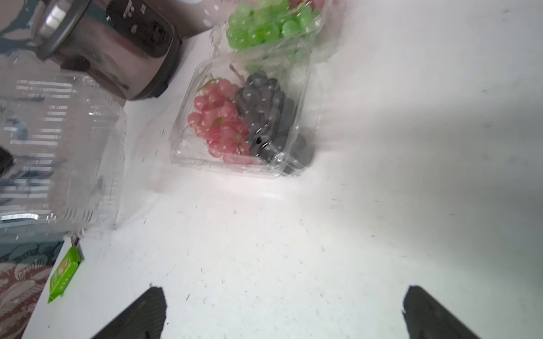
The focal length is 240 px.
The small green packet at pixel (65,277) sits 47.1 centimeters from the camera.
Along the camera's viewing axis, the spot at pixel (219,277) is 27.7 centimeters out.
Of the two, the spot at pixel (442,54) and the spot at pixel (54,57), the one nearest the camera is the spot at pixel (442,54).
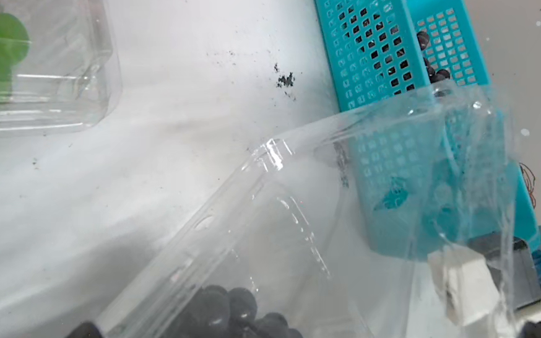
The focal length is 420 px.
The spot at pixel (354,85) sits 39.7 centimeters from the camera.
Along the camera's viewing axis, the spot at pixel (280,78) is 36.1 centimeters out.
Of the two, the spot at pixel (44,287) and the spot at pixel (294,28), the one nearest the camera is the spot at pixel (44,287).
